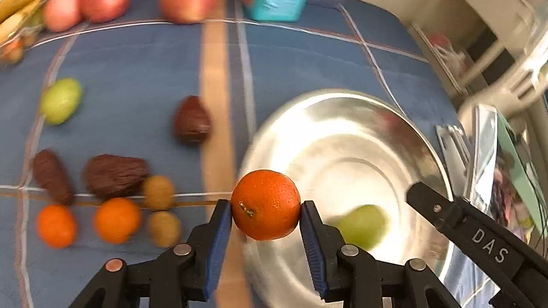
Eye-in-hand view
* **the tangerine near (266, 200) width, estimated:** 0.036 meters.
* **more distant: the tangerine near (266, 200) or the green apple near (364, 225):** The green apple.
